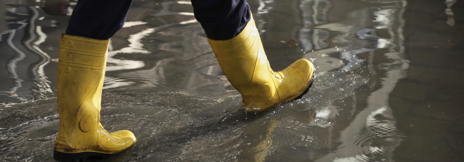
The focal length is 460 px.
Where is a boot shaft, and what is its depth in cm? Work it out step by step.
Location: (79, 89)
Opposite edges: (77, 146), (82, 38)
Span in pixels = sqrt((82 - 77)^2 + (146 - 38)^2) = 108 px
True span: about 29.6 cm
Distance from the camera = focal length * true span / span in pixels = 460 * 29.6 / 108 = 126.1 cm
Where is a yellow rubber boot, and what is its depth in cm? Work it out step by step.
Location: (259, 71)
Opposite edges: (208, 39), (298, 95)
Span in pixels = sqrt((298 - 208)^2 + (95 - 39)^2) = 106 px
True span: about 34.6 cm
Distance from the camera = focal length * true span / span in pixels = 460 * 34.6 / 106 = 150.2 cm
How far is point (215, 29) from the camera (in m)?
1.346
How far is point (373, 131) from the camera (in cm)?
141.3
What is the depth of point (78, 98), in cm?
125.1
